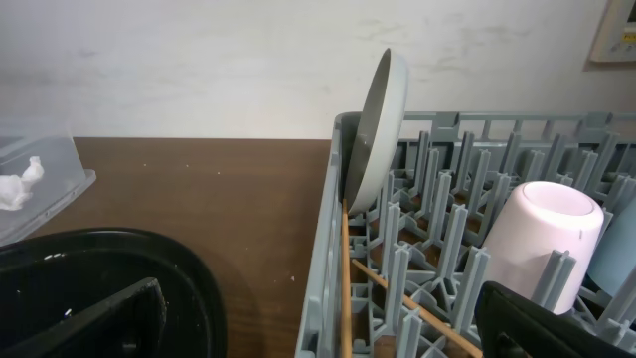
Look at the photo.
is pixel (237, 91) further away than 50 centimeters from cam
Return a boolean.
true
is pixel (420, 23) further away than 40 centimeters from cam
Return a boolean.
true
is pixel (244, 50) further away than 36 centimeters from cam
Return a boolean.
true
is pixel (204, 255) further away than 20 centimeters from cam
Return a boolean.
true
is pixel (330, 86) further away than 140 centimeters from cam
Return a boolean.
false
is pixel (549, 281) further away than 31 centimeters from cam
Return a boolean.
false
